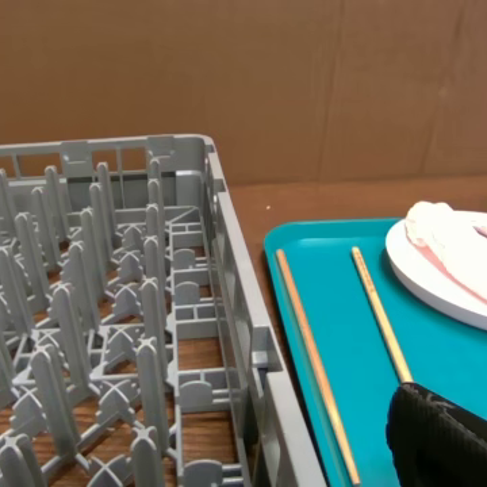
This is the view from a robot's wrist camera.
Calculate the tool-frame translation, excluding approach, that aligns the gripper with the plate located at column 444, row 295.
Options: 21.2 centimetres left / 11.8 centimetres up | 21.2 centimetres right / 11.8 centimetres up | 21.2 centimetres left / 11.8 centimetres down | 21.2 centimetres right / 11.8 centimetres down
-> 21.2 centimetres right / 11.8 centimetres down
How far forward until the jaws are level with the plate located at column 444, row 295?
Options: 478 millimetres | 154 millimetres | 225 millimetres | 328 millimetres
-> 225 millimetres
